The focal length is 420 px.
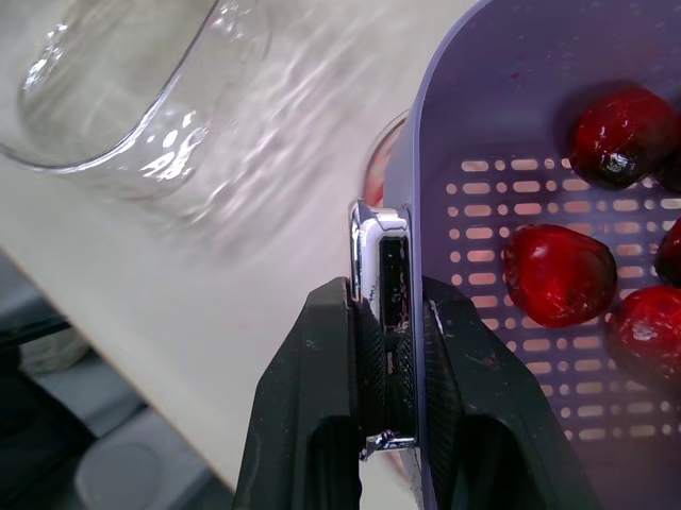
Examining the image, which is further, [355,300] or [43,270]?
[43,270]

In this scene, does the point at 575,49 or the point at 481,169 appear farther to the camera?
the point at 481,169

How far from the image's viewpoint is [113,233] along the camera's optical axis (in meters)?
0.236

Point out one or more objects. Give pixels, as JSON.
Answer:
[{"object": "purple perforated plastic colander", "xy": [500, 129]}]

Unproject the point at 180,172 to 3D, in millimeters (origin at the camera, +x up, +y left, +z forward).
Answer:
(47, 93, 237)

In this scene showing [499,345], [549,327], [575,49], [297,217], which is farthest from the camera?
[297,217]

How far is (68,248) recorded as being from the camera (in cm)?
23.7

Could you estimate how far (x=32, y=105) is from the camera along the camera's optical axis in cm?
24.5

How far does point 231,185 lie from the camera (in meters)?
0.235

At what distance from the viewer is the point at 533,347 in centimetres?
14.3

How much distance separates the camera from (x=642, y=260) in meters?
0.147

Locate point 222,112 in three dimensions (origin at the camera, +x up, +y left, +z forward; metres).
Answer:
(0.082, 0.069, 0.239)

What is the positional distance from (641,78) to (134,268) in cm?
24.2

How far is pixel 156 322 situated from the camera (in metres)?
0.230

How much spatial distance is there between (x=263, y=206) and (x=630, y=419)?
18.9 centimetres

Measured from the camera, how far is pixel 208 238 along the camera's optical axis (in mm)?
233

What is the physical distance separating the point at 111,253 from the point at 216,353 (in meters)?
0.084

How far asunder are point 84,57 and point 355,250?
0.258 m
